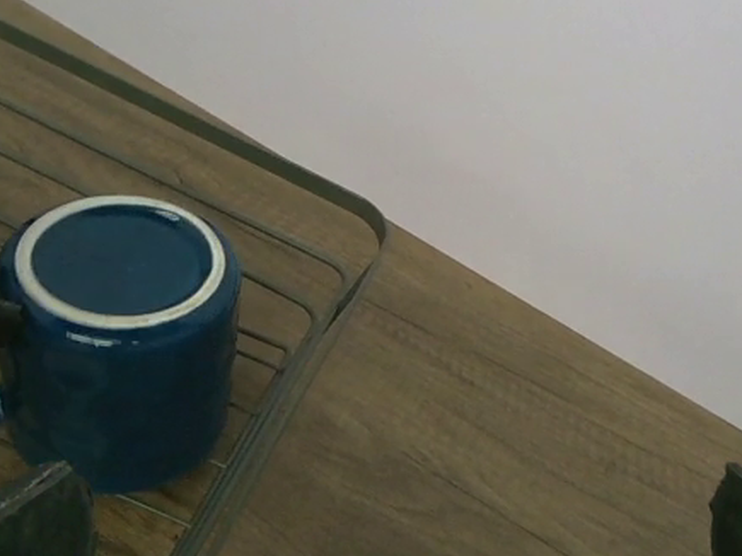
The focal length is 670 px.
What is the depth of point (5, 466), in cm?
28.0
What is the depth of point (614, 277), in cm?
44.0
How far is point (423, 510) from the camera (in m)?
0.332
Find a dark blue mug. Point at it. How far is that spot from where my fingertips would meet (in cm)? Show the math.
Where the fingertips would meet: pixel (401, 506), depth ≈ 9.5 cm
Dark blue mug: pixel (115, 367), depth ≈ 21.5 cm
Forward = object depth - fingertip depth = 21.5 - 9.5 = 12.0 cm
Right of the fingertips ≈ -9.1 cm
Down from the fingertips ≈ -0.1 cm
Total distance = √(forward² + right² + down²) = √(12.0² + (-9.1)² + (-0.1)²) = 15.1 cm
